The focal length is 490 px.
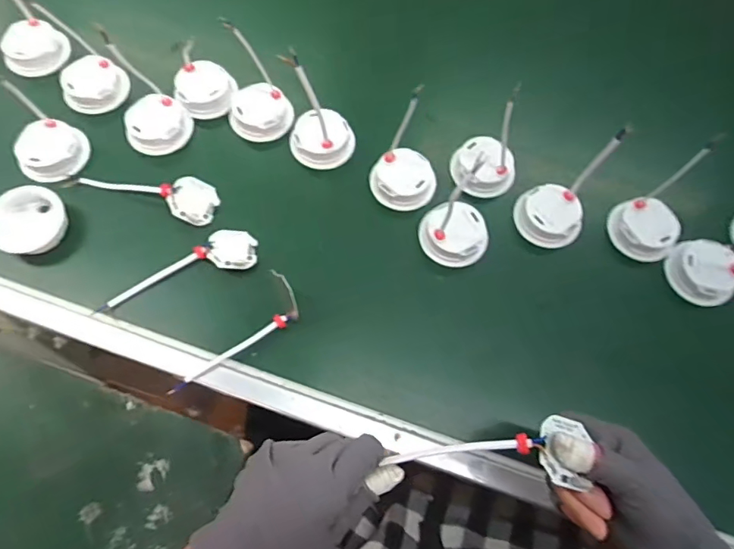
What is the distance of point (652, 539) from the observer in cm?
31.9

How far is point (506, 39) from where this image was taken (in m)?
0.839

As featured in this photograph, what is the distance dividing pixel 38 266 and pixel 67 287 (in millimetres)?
37

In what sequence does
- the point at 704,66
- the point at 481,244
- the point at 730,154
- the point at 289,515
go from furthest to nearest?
the point at 481,244 > the point at 730,154 > the point at 704,66 > the point at 289,515

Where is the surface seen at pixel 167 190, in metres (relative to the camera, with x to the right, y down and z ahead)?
(-0.212, -0.089, 0.532)

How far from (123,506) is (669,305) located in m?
0.597

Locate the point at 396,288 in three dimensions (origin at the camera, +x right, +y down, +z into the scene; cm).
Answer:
(3.2, 1.6, 54.2)

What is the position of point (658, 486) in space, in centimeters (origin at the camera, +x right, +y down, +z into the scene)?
(19.7, 14.3, 32.5)

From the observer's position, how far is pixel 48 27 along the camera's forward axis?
614mm

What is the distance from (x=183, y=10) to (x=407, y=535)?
1509 millimetres

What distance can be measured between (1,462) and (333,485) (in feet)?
1.193

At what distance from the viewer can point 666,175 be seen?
0.564 meters

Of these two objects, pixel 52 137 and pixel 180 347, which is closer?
pixel 180 347

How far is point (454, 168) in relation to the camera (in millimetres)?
569

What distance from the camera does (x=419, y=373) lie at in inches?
20.81

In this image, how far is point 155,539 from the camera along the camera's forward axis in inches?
17.58

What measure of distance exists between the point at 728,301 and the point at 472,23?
0.672m

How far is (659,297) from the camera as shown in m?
0.547

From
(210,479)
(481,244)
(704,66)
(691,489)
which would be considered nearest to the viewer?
(704,66)

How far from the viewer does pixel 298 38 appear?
1351mm

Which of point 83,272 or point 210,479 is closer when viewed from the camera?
point 210,479

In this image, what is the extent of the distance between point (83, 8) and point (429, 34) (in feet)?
3.833

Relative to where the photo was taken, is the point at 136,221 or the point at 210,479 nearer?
the point at 210,479
